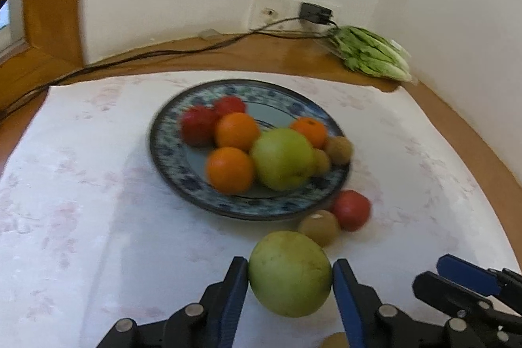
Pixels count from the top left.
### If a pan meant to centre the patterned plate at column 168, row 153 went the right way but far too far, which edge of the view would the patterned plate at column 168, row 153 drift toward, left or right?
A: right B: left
A

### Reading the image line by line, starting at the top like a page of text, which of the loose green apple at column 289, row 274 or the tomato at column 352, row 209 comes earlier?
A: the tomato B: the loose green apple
A

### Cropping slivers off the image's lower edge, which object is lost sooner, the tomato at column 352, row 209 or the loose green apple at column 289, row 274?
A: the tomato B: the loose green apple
B

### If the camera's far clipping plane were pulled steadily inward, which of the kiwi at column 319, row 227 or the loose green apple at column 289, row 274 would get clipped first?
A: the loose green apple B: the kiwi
B

